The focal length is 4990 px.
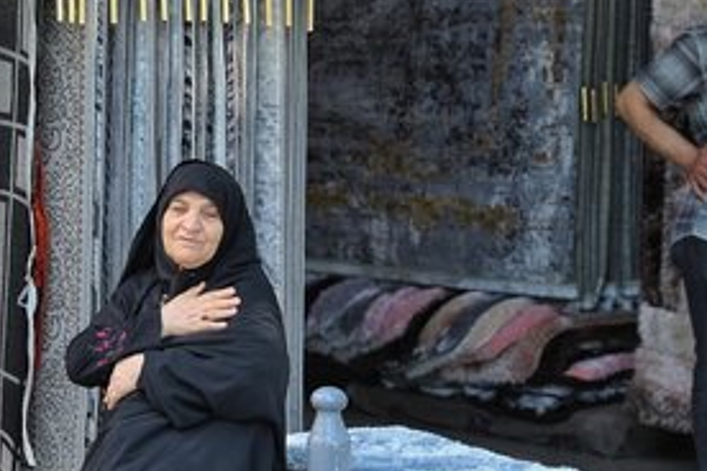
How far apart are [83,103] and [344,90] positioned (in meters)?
8.09

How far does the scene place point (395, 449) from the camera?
12728mm

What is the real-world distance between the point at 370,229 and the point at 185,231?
9.60 metres

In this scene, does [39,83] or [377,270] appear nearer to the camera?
[39,83]

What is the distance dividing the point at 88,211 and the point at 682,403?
175 inches

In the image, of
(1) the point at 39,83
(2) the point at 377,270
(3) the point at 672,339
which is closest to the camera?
(1) the point at 39,83

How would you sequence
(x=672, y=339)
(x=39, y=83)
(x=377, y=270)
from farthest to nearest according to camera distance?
(x=377, y=270), (x=672, y=339), (x=39, y=83)

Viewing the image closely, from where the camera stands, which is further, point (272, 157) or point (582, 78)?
point (582, 78)

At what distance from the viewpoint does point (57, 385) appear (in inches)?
530

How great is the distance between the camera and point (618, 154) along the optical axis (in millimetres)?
19438

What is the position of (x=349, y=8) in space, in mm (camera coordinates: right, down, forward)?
(-17, -956, 21102)

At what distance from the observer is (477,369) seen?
19161mm

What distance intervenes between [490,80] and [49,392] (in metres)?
6.71

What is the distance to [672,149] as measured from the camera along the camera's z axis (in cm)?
1550

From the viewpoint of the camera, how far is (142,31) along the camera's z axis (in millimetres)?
13256

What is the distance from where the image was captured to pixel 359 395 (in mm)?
20010

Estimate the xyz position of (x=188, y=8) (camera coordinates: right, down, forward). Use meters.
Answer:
(-0.44, -0.60, 13.33)

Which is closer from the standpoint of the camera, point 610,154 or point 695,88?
point 695,88

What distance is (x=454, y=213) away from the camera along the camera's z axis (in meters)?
20.4

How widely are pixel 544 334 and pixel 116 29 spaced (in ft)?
19.4

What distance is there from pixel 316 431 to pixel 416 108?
9.62m

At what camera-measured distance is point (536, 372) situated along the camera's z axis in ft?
61.5

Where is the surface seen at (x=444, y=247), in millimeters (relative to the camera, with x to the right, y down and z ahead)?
(373, 47, 20504)
